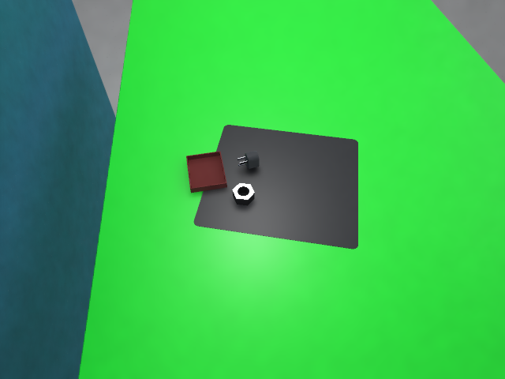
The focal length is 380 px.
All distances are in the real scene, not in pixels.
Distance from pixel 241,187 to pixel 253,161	6.9cm
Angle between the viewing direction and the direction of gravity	38°
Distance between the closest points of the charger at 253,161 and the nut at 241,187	4.9cm
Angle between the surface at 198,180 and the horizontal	0°
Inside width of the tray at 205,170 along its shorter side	7.1cm
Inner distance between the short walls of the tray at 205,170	8.8cm
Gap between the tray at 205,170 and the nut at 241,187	2.4cm
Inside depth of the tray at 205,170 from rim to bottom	1.2cm
